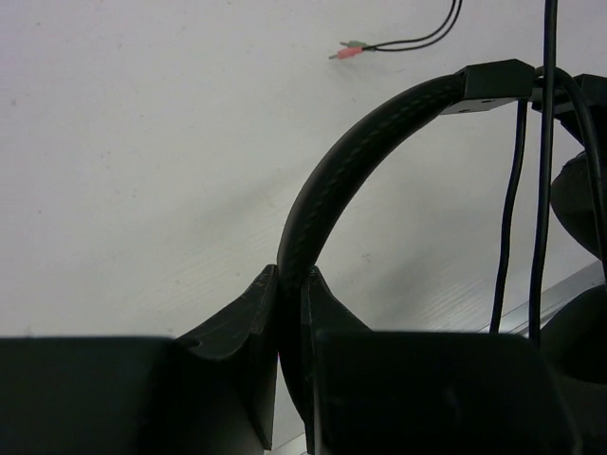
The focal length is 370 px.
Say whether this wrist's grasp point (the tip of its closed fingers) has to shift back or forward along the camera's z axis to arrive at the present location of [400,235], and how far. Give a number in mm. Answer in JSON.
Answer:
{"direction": "forward", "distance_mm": 226}

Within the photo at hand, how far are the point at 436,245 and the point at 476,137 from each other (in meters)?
0.123

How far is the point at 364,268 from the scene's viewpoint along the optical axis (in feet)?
1.222

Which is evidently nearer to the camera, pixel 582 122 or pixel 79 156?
pixel 582 122

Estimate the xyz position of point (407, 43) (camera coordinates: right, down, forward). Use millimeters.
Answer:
(111, -208, 404)

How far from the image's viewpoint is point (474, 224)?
14.80 inches

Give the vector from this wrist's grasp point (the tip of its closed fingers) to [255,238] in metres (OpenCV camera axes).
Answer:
(-0.046, -0.010, 0.229)

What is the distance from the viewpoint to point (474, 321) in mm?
363

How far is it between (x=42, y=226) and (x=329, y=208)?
1.289ft

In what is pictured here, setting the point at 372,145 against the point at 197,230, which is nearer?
the point at 372,145

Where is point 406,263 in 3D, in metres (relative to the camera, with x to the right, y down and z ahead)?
(0.101, 0.031, 0.372)

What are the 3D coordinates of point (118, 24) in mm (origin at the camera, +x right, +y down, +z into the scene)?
(-213, -236, 414)

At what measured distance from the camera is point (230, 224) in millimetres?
381

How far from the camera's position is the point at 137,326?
1.211 feet

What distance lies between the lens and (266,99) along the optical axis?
15.69 inches

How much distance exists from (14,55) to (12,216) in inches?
7.27

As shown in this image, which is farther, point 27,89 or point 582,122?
point 27,89

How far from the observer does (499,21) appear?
40.5cm

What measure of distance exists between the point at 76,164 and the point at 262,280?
14.39 inches

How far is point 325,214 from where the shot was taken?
0.114 meters

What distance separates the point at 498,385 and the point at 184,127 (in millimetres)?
413

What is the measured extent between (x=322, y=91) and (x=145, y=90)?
194 mm

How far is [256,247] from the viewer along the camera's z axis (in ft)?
1.238

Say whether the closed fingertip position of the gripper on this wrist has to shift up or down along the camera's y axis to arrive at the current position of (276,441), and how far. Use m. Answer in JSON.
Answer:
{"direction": "down", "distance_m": 0.184}

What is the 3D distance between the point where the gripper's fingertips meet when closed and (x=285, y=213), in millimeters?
235
